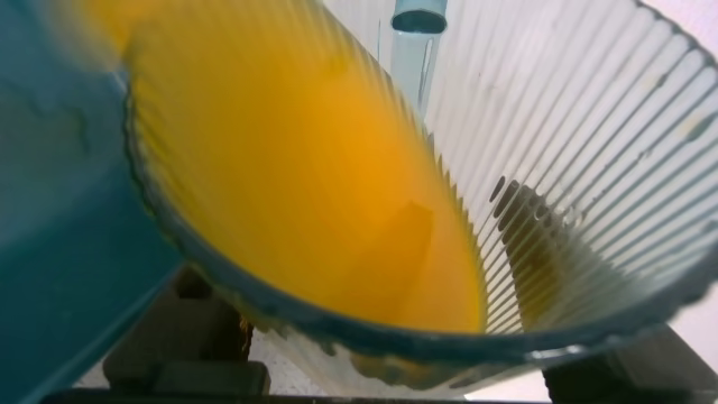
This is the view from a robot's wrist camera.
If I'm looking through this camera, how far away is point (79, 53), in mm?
Approximately 154 millimetres.

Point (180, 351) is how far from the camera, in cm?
It's about 6.7 centimetres away.

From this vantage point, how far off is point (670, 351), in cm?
It's 6.9 centimetres away.

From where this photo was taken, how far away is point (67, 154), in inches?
It's 5.7 inches away.

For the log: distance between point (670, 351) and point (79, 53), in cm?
They're about 21.9 centimetres apart.

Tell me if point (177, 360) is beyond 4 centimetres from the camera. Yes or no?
Yes

